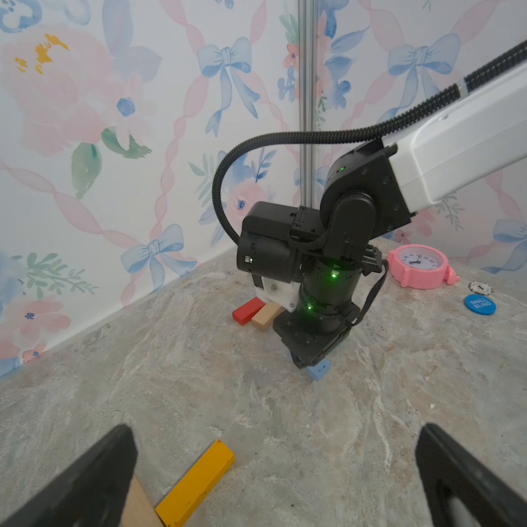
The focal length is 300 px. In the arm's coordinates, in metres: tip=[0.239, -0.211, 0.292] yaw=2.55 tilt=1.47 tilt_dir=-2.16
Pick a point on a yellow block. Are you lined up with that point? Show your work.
Yellow block: pixel (194, 487)
Spot straight below the gripper: below the picture
Offset right in the picture ≈ -0.111 m
Offset up in the picture ≈ 0.100 m
Picture right, in the arm's axes = (cos(yaw), sin(yaw)) = (cos(2.55), sin(2.55)) = (-0.830, 0.558)
Picture up, in the arm's axes = (-sin(yaw), cos(yaw)) = (-0.558, -0.830)
Move = offset right · picture right + offset up · picture up = -0.111 · (-0.830, 0.558) + 0.100 · (-0.558, -0.830) = (0.036, -0.145) m
Target = tip + move = (0.239, -0.211) + (0.036, -0.145) = (0.275, -0.356) m
Length of the move = √(0.036² + (-0.145)²) = 0.149 m
Lined up (within 0.02 m)? 0.149 ≥ 0.02, so no
